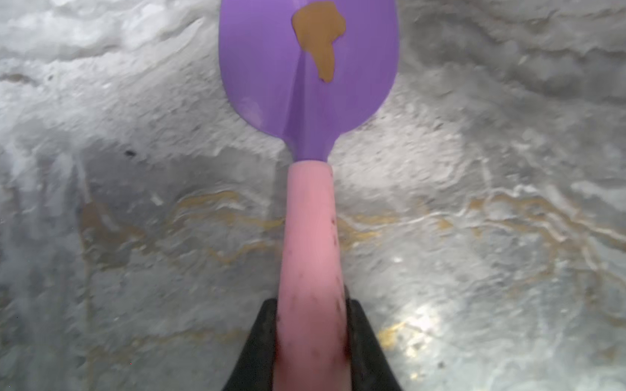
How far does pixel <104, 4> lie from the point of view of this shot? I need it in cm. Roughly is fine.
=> 11 centimeters
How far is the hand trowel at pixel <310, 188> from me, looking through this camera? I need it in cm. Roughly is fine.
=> 9 centimeters
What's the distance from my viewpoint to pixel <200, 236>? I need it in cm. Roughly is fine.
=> 11 centimeters
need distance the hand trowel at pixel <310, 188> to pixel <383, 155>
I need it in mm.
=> 36 millimeters
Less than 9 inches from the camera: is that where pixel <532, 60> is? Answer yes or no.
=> yes
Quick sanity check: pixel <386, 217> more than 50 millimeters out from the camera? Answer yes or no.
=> yes
